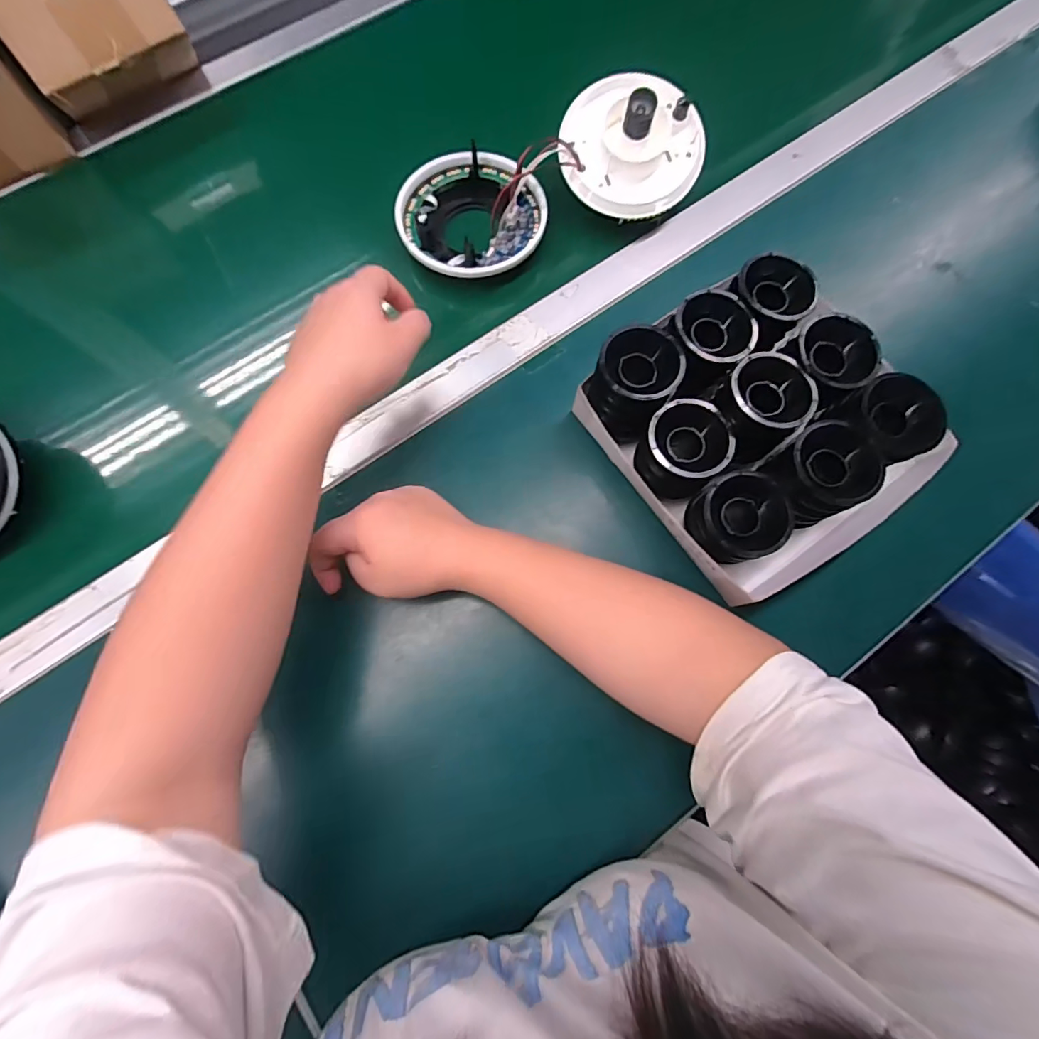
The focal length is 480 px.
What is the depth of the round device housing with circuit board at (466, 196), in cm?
43.8
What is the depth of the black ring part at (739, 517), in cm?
32.6
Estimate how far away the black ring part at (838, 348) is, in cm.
33.8
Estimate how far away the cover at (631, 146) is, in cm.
41.1
